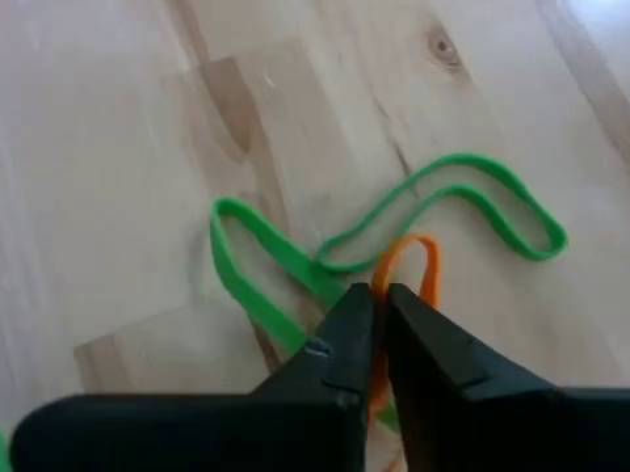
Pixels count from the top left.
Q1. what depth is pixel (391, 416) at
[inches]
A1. about 4.2 in

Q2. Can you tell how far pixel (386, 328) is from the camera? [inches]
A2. about 3.8 in

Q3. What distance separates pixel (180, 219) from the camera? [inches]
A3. about 4.7 in

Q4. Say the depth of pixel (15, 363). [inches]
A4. about 4.4 in

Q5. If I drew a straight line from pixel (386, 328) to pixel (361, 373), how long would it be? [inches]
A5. about 1.3 in

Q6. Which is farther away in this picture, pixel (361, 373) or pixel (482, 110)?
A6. pixel (482, 110)

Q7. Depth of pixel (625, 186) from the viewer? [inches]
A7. about 4.7 in

